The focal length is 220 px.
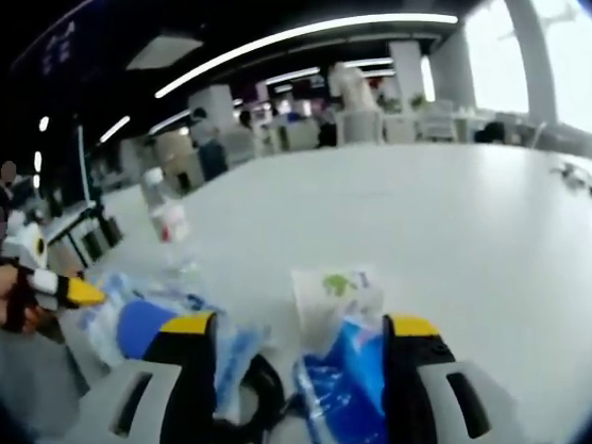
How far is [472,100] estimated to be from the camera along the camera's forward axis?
8.761ft

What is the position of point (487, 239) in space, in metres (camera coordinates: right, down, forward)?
(0.294, 0.028, 0.255)

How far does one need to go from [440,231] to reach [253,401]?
339 millimetres

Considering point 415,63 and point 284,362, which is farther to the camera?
point 415,63

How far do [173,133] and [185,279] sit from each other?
505.5 cm

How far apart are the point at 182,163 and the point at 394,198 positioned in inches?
186.33

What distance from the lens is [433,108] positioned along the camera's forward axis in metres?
2.35

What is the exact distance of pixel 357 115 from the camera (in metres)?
2.29

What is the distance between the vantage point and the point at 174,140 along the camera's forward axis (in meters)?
4.25

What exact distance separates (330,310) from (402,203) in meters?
0.32

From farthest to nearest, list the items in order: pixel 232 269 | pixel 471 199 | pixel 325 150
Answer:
pixel 325 150, pixel 471 199, pixel 232 269

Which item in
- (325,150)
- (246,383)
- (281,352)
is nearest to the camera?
(246,383)

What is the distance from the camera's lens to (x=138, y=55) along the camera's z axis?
1826 millimetres

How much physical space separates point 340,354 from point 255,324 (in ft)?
0.36

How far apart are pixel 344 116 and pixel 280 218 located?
2.26m

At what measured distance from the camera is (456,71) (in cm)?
285.3

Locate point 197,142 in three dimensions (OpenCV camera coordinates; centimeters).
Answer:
(-161.8, -129.8, 328.4)

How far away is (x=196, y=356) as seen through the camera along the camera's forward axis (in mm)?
62

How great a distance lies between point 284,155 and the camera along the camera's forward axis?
1.12m

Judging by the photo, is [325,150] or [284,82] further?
[284,82]

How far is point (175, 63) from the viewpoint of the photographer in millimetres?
2743

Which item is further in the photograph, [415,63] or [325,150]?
[415,63]

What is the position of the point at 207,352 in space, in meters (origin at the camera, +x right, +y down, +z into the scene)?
(-0.034, 0.050, 0.072)
